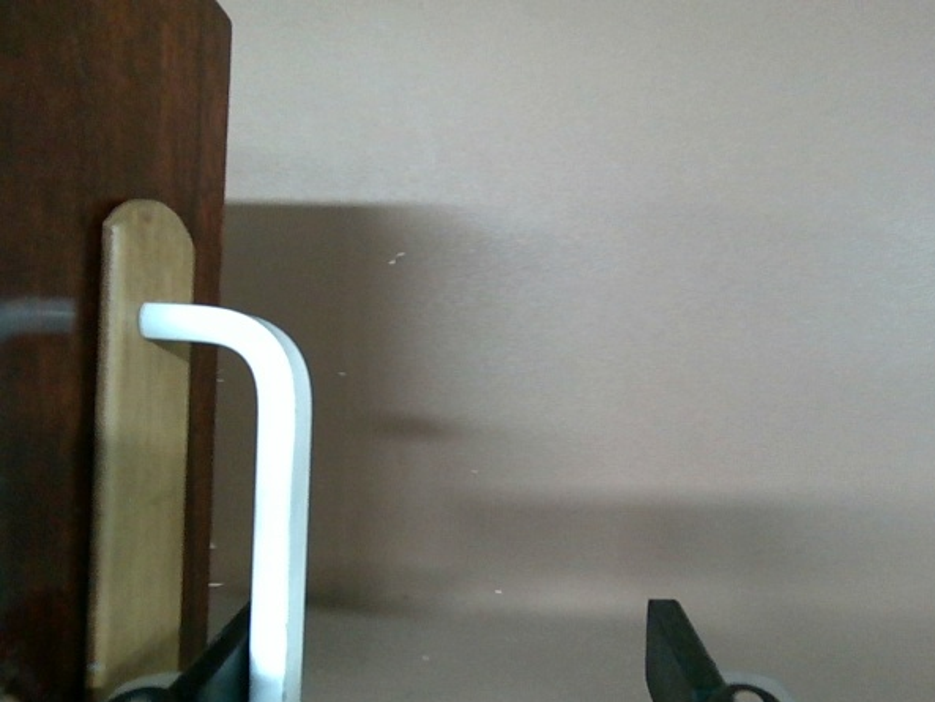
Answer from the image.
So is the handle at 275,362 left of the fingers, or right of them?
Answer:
Left.
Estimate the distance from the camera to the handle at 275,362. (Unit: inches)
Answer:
4.6 inches.
